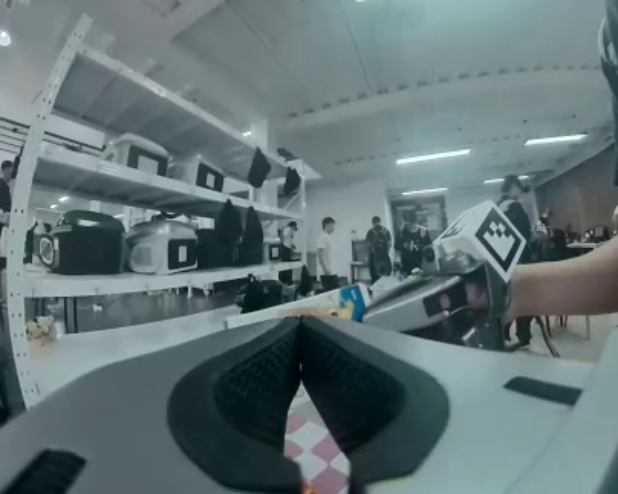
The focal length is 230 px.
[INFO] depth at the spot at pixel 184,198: 1.072 m.
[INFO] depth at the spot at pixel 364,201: 5.377 m.
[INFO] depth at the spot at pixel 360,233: 5.441 m.
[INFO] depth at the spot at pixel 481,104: 2.326 m.
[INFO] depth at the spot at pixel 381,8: 1.166 m.
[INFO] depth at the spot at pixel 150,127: 1.052 m.
